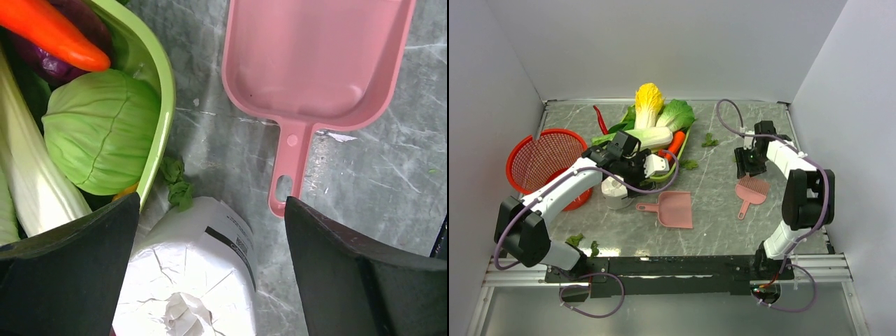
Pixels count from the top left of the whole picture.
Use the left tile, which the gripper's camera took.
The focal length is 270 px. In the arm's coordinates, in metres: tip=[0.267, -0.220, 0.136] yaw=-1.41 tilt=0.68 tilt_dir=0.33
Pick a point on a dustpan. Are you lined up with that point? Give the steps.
Dustpan: pixel (317, 63)
Going straight down, the gripper lands at: (234, 161)
Offset right in the image ≈ 0.073 m
Offset up in the image ≈ 0.092 m
Image right, in the arm's axes = (cos(yaw), sin(yaw)) = (cos(-1.41), sin(-1.41)) = (0.160, -0.987)
Image up, in the arm's axes = (-sin(yaw), cos(yaw)) = (0.987, 0.160)
Move = offset right · image right + offset up · image up = 0.073 · (0.160, -0.987) + 0.092 · (0.987, 0.160) = (0.102, -0.057) m
Target = tip + move = (0.267, -0.220) + (0.102, -0.057) = (0.369, -0.277) m
Distance to move = √(0.102² + (-0.057)²) = 0.117 m
Lined up (within 0.02 m)? 0.117 ≥ 0.02, so no
